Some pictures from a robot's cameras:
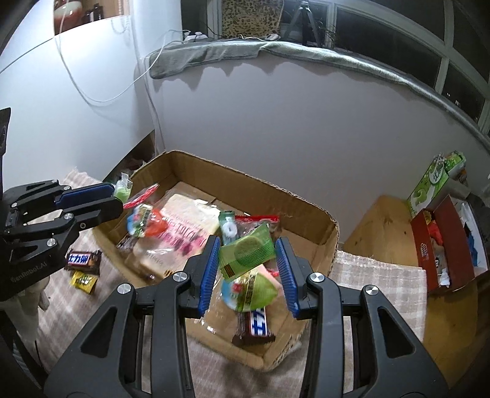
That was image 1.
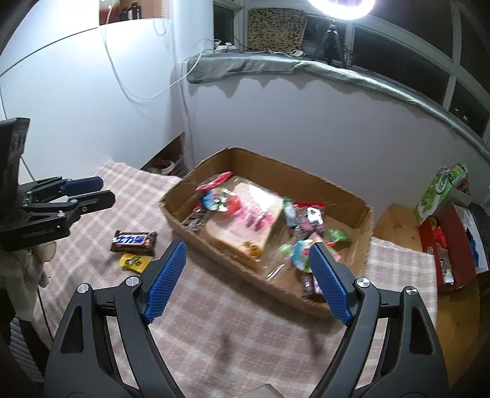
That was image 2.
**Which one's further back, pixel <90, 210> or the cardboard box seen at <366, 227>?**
The cardboard box seen at <366, 227>.

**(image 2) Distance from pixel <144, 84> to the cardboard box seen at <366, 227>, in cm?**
69.9cm.

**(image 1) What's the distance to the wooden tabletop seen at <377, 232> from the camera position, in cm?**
55.8cm.

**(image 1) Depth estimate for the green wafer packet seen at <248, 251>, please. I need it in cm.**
11.7cm.

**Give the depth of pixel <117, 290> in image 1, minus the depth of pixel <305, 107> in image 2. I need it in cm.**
-48.5cm.

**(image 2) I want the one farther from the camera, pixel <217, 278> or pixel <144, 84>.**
Pixel <144, 84>.

